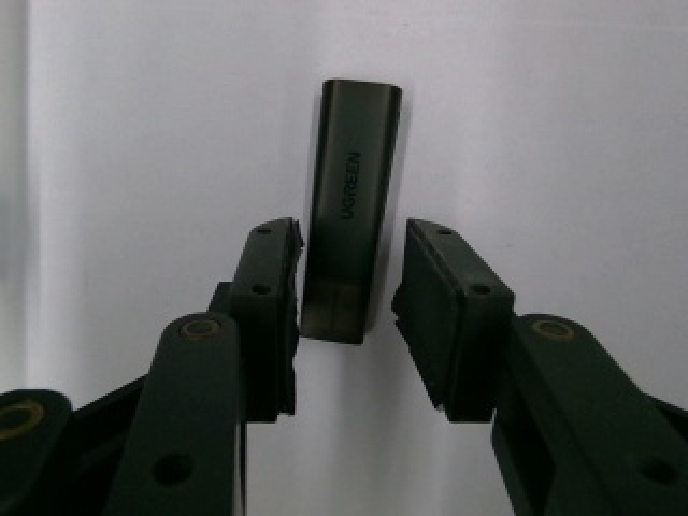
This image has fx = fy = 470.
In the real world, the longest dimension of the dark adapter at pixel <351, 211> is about six centimetres.
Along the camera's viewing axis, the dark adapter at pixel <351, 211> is eleven centimetres out.
